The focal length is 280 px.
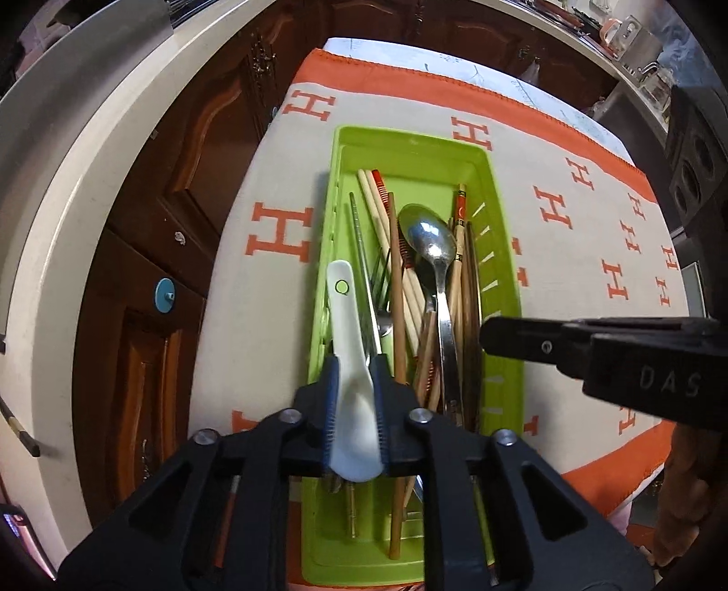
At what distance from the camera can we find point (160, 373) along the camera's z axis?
0.792 ft

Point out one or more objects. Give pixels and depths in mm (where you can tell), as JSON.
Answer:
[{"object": "metal spoon", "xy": [431, 241], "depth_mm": 181}, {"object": "pale countertop", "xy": [68, 181]}, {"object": "fork", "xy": [380, 282], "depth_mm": 182}, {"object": "green plastic tray", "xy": [500, 217], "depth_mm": 164}, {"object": "white ceramic spoon", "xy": [349, 318], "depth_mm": 142}]

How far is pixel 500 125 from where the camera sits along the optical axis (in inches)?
10.50

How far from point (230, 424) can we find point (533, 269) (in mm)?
259

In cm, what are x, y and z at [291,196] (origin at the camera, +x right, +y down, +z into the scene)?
(-5.0, -6.9, 20.5)

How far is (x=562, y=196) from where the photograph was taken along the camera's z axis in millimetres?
240

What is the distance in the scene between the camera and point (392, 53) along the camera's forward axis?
1.037ft

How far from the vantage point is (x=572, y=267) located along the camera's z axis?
0.693 ft

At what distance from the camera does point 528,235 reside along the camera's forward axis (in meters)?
0.22

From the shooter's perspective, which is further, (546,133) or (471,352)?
(546,133)

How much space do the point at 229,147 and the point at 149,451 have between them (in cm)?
41.7

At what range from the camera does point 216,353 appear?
0.16m

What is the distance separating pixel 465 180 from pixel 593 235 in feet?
0.59

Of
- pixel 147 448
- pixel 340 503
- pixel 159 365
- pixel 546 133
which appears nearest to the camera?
pixel 340 503

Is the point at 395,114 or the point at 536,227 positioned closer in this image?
the point at 536,227

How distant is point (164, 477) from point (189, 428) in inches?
4.95

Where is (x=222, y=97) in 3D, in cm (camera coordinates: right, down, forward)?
(-18.9, -26.5, 29.3)

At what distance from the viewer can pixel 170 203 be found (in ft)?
0.79
